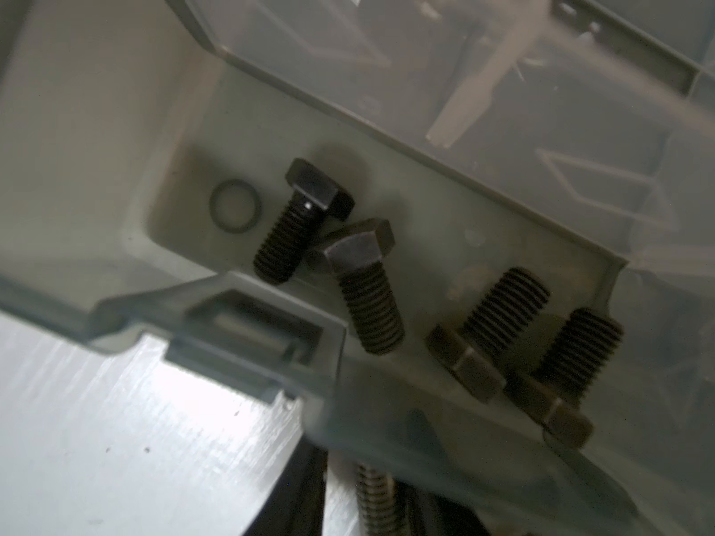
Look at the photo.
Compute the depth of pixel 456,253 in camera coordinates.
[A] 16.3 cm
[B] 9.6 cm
B

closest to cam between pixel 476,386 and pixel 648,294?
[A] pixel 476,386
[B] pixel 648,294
A

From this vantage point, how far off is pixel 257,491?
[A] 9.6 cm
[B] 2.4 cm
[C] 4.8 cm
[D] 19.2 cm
A

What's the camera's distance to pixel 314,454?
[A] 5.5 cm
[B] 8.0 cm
B

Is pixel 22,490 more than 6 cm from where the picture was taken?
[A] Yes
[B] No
A

